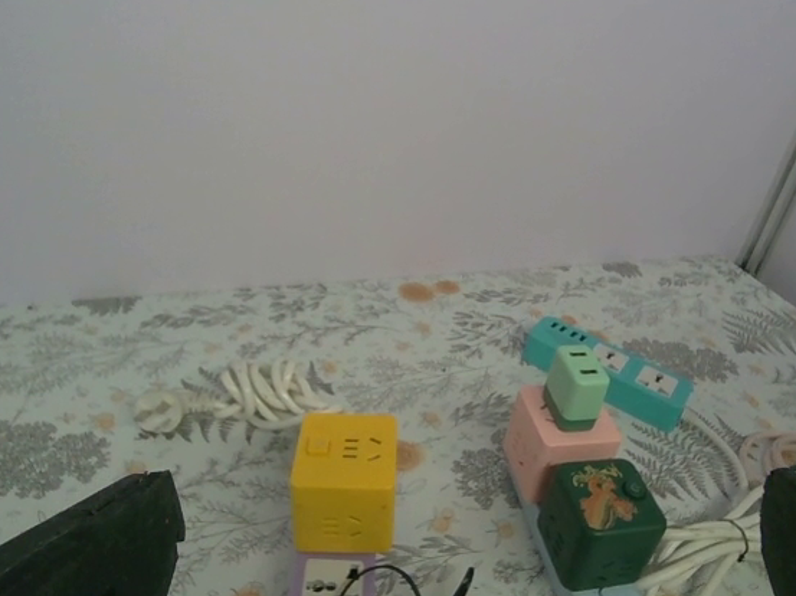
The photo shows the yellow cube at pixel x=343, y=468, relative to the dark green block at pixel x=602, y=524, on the left.
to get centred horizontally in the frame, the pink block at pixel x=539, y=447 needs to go left.
